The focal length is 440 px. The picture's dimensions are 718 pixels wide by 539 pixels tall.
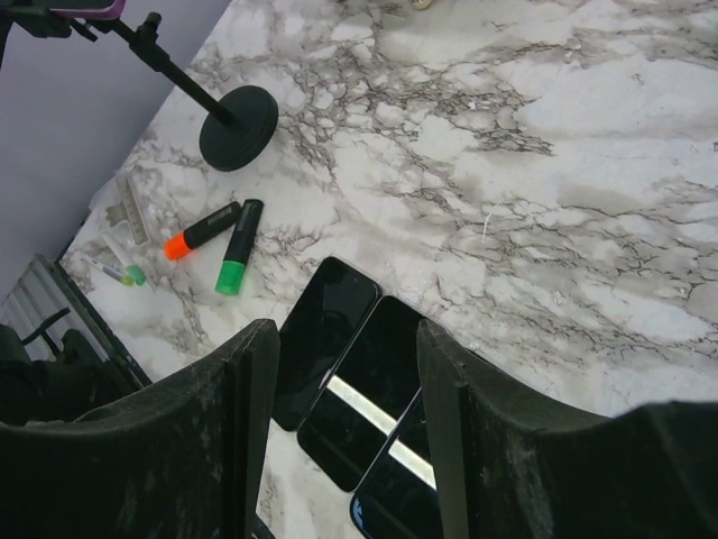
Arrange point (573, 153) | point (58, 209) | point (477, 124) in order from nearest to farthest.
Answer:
point (573, 153), point (477, 124), point (58, 209)

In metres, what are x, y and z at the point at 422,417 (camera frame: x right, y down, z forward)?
(0.043, 0.104, 0.318)

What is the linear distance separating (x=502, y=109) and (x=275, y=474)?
367mm

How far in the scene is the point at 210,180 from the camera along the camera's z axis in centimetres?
53.4

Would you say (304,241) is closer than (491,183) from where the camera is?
No

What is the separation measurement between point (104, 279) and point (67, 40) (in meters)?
0.321

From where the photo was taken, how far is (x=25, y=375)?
1.366ft

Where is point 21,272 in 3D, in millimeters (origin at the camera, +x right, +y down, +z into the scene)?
(-520, -1, 663)

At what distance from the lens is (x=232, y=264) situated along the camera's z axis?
44.8cm

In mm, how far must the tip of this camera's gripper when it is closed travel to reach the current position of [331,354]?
227

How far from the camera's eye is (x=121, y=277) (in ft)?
1.772

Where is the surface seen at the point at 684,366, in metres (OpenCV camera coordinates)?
(0.196, 0.057, 0.264)

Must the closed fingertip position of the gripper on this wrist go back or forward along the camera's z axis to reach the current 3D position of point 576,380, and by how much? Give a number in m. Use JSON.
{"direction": "forward", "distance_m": 0.140}

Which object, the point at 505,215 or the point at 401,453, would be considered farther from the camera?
the point at 505,215

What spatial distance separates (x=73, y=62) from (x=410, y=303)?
22.85 inches

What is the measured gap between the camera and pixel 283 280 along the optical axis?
1.415 ft

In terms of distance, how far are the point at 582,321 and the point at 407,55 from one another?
31.7cm

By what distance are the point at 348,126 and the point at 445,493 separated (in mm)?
415

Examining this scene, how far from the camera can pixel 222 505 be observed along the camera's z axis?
0.091 m

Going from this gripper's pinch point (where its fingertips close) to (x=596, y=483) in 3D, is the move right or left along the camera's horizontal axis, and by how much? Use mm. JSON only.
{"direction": "right", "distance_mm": 27}

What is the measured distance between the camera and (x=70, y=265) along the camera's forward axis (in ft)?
2.035

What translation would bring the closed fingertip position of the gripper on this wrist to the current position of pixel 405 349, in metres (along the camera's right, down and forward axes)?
(0.039, 0.040, 0.191)

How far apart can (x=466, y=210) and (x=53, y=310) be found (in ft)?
1.893

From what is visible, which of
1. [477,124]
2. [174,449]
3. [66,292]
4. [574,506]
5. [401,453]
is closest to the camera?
[574,506]

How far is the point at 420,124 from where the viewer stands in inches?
16.35

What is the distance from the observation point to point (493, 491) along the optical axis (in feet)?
0.199

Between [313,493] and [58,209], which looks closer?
[313,493]
